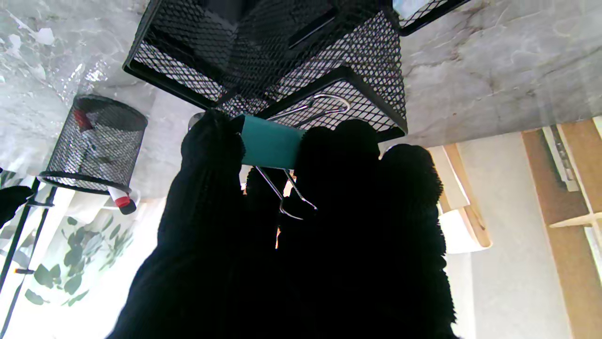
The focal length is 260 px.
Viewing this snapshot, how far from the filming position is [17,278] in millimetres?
867

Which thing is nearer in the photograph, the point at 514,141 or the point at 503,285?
the point at 503,285

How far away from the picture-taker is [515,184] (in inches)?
10.61

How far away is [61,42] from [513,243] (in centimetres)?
44.7

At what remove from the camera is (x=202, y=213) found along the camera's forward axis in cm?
8.1

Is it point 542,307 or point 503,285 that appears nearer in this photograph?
point 542,307

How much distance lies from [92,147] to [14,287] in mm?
1015

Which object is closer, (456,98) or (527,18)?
(527,18)

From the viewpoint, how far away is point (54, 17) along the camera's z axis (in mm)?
190

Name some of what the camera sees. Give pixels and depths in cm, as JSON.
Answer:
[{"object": "teal binder clip", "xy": [269, 147], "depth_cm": 12.3}]

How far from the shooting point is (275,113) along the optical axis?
4.83 inches

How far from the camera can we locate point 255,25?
0.168 metres

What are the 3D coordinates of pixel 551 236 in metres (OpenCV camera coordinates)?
(0.234, 0.058, 0.230)

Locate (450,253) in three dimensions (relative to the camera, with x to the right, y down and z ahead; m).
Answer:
(0.167, 0.086, 0.273)

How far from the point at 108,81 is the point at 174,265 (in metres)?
0.275

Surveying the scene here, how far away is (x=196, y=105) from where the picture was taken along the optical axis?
0.166 meters

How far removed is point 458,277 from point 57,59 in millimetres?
440

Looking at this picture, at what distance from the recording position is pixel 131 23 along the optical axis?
19.1cm
